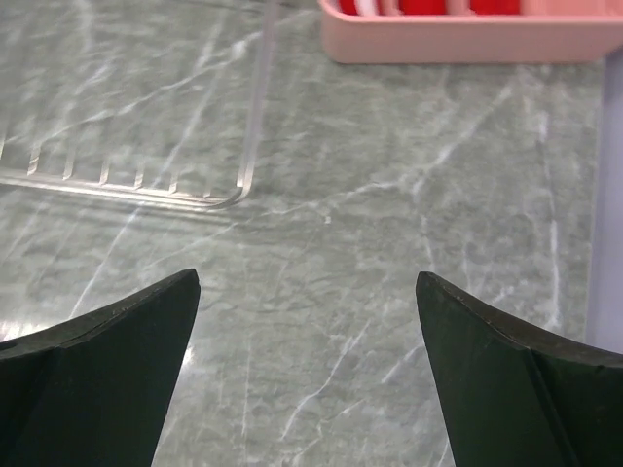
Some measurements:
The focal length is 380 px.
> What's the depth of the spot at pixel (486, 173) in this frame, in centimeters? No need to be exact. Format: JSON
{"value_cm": 37}
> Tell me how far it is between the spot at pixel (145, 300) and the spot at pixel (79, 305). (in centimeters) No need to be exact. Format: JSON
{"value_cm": 29}
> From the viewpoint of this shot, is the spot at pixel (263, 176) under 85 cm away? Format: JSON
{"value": true}
